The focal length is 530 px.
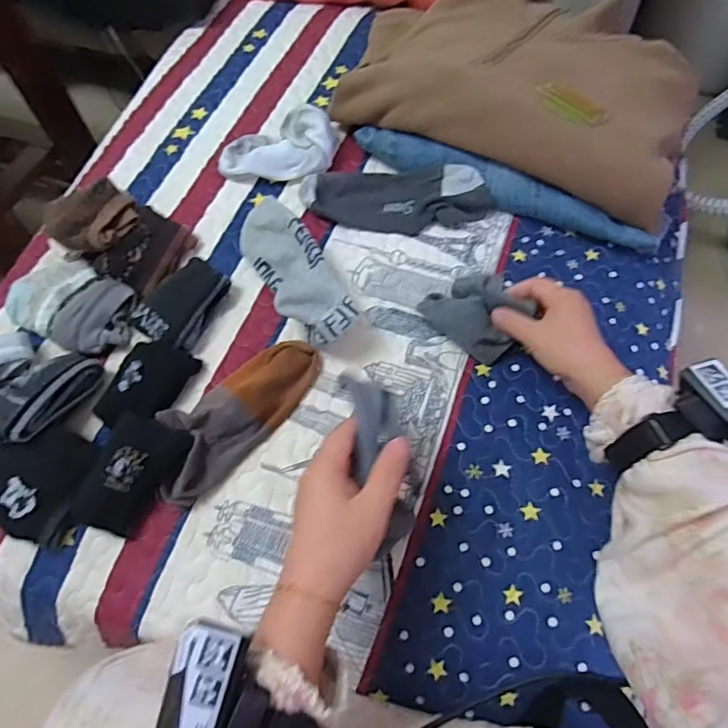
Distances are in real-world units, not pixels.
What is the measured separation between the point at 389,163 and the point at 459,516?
40.0cm

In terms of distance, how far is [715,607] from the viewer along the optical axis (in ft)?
1.08

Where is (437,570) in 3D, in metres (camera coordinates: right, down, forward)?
(0.061, 0.170, 0.452)

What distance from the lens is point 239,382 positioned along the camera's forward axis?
500 mm

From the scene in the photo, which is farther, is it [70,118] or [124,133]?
[70,118]

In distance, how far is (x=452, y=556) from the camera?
455mm

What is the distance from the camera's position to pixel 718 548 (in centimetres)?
33.6

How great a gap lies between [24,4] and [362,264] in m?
0.97

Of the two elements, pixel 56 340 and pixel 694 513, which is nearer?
pixel 694 513

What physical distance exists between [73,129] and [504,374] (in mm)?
949

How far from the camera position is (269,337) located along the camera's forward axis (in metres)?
0.54

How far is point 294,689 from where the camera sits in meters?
0.29

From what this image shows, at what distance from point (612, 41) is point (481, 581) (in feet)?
1.93

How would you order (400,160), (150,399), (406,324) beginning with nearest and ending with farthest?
(150,399) → (406,324) → (400,160)

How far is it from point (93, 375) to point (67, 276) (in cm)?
12.0

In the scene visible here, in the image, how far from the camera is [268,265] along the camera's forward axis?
0.56 m

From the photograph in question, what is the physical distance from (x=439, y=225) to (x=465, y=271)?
66 millimetres

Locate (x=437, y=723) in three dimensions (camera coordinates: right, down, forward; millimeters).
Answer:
(55, 270, 417)

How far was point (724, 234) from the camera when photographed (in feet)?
3.66

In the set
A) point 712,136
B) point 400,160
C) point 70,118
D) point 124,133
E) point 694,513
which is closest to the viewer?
point 694,513

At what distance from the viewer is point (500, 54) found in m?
0.59

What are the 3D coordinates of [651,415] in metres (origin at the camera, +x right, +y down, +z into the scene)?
(0.210, 0.037, 0.395)

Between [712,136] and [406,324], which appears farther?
[712,136]
